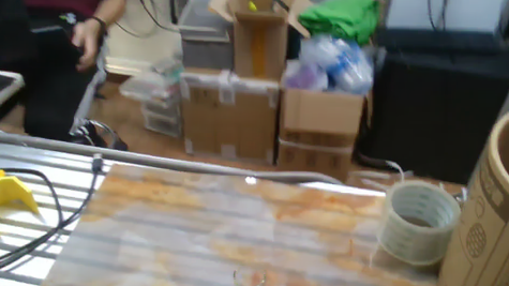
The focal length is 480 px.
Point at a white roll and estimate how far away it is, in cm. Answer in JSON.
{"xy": [420, 217], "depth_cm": 64.9}
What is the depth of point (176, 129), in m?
2.187
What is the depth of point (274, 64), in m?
1.845
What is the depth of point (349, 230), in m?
0.694
